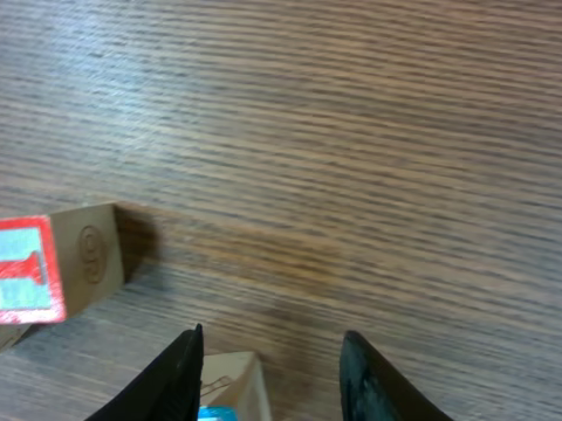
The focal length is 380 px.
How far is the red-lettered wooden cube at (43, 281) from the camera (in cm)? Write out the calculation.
Actual span ≈ 2.9 cm
Edge pixels: (35, 215), (49, 322)
Span in the image = √((49 − 35)² + (322 − 215)²) = 108 px
Depth = focal length × actual span / span in the image = 380 × 2.9 / 108 = 10.2 cm
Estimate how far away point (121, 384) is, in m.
0.138
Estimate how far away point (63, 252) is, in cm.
10.4
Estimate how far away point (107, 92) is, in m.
0.125
